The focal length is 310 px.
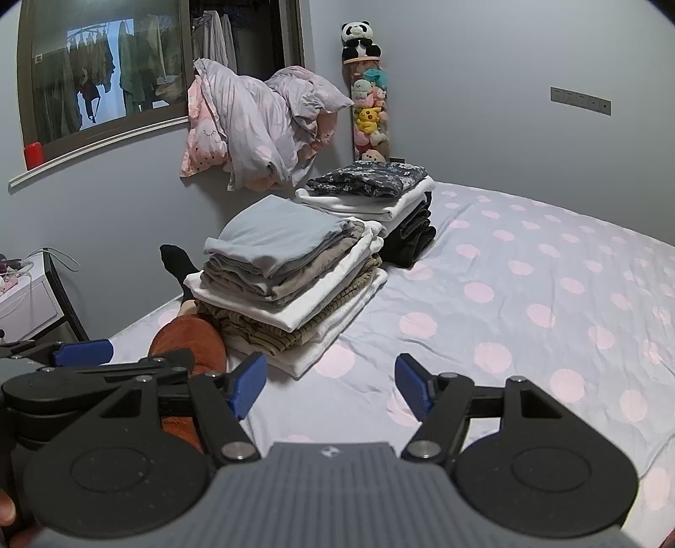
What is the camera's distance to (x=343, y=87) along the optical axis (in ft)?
6.342

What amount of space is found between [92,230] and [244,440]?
141.0 centimetres

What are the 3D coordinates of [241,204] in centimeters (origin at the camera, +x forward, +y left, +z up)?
(163.3, 47.3, 43.1)

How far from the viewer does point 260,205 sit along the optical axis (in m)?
0.587

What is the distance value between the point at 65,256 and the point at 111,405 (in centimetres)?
136.8

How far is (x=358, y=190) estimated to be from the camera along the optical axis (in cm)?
67.5

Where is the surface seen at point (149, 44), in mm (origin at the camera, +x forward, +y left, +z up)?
(995, 862, 1150)

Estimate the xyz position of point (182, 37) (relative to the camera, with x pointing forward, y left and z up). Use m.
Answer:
(1.085, 0.726, 1.223)

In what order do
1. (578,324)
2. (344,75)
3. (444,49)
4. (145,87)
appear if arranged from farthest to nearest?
(344,75), (444,49), (145,87), (578,324)

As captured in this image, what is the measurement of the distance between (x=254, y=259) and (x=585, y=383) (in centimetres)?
56.6

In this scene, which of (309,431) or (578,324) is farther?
(578,324)

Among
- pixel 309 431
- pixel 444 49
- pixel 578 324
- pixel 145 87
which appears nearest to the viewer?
pixel 309 431

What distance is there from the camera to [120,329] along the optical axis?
1.274 m

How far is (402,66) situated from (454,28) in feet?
1.587

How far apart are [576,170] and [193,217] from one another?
218.1 centimetres

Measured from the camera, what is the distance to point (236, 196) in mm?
1597

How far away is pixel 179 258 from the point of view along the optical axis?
645mm

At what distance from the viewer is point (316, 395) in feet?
1.486

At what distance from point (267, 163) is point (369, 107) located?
1.113 meters

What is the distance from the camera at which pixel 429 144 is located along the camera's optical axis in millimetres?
1948

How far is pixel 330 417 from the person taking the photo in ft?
1.366

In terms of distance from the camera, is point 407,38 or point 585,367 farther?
point 407,38

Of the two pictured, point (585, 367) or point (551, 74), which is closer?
point (585, 367)
